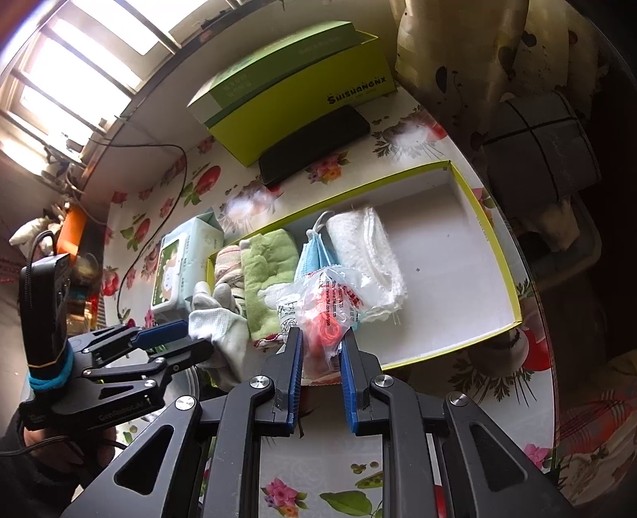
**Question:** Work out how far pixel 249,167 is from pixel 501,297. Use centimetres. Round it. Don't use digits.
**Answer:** Thirty-eight centimetres.

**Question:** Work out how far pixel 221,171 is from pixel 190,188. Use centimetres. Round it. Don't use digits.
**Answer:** Nine centimetres.

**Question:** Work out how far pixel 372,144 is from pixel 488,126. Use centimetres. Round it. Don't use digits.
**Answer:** Twenty-one centimetres.

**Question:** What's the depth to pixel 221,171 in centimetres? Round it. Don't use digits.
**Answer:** Forty centimetres.

